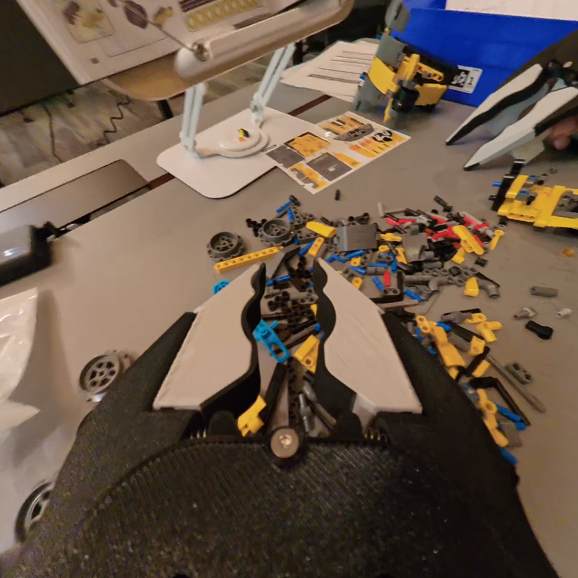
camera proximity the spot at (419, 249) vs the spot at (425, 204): The spot at (419, 249).
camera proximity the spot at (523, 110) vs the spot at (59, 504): The spot at (59, 504).
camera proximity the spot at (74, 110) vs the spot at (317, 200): The spot at (317, 200).
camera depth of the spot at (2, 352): 8 inches.
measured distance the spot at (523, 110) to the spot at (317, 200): 11 inches.
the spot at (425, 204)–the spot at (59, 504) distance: 14 inches.
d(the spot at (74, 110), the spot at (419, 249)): 136 inches.
